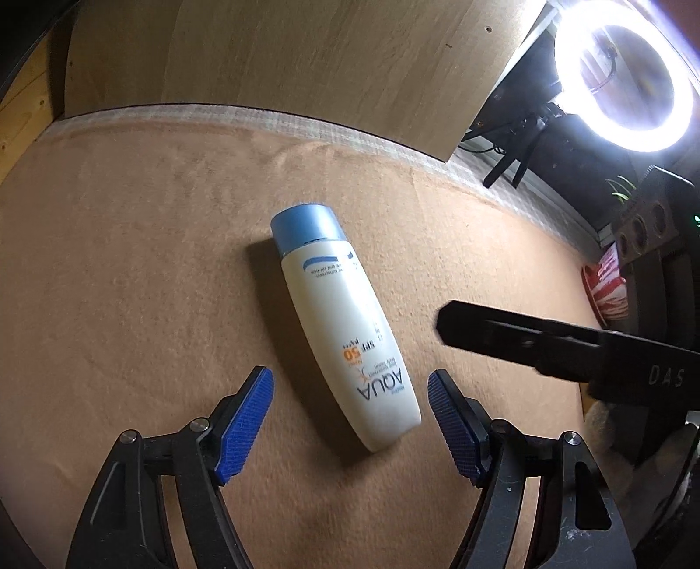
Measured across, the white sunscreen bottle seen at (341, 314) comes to 4.4 centimeters.
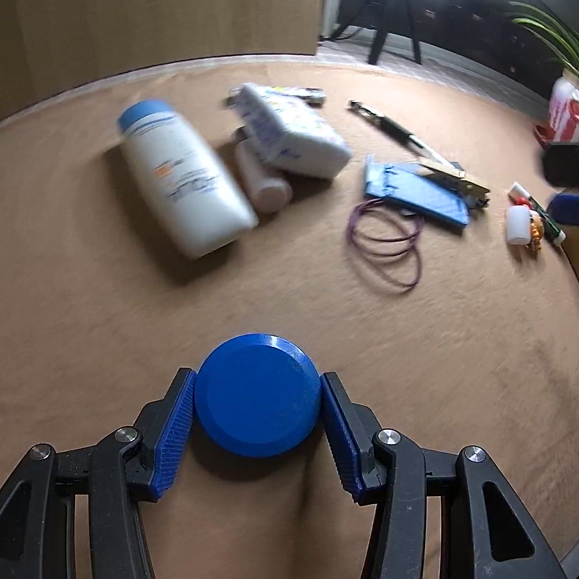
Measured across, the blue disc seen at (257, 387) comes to 4.8 centimeters.
